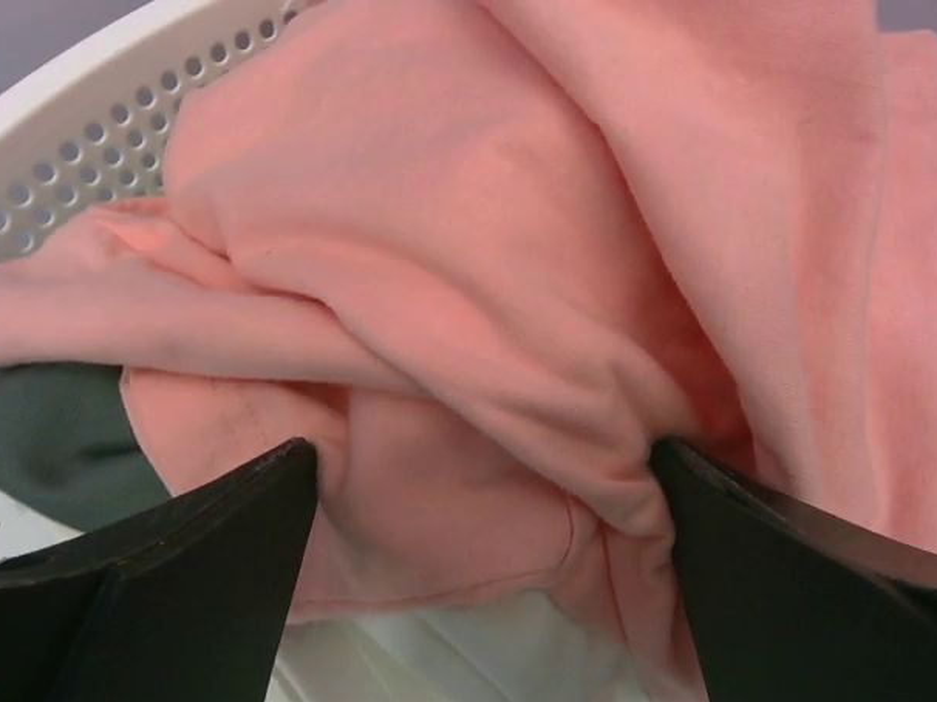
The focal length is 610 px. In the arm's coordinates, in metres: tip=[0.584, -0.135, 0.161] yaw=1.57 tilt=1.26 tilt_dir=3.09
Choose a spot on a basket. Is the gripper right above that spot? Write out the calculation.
Basket: at (74, 124)
Where the gripper would land: (482, 453)
Error right in the image ≈ -0.138 m
Error up in the image ≈ 0.121 m
Image right, in the arm's axes = (cos(yaw), sin(yaw)) = (cos(1.57), sin(1.57)) = (0.001, 1.000)
Image up, in the arm's axes = (-sin(yaw), cos(yaw)) = (-1.000, 0.001)
Move = error right × image right + error up × image up = -0.138 × (0.001, 1.000) + 0.121 × (-1.000, 0.001) = (-0.121, -0.138) m
Target = tip + move = (0.584, -0.135) + (-0.121, -0.138) = (0.463, -0.273) m
Length of the move = √((-0.121)² + (-0.138)²) = 0.184 m
Lined up (within 0.02 m)? 0.184 ≥ 0.02, so no
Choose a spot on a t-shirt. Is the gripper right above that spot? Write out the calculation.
T-shirt: at (600, 232)
Where the gripper would land: (482, 453)
Error right in the image ≈ 0.018 m
Error up in the image ≈ 0.037 m
Image right, in the arm's axes = (cos(yaw), sin(yaw)) = (cos(1.57), sin(1.57)) = (0.001, 1.000)
Image up, in the arm's axes = (-sin(yaw), cos(yaw)) = (-1.000, 0.001)
Move = error right × image right + error up × image up = 0.018 × (0.001, 1.000) + 0.037 × (-1.000, 0.001) = (-0.037, 0.018) m
Target = tip + move = (0.584, -0.135) + (-0.037, 0.018) = (0.547, -0.117) m
Length of the move = √((-0.037)² + 0.018²) = 0.041 m
Lined up (within 0.02 m)? 0.041 ≥ 0.02, so no
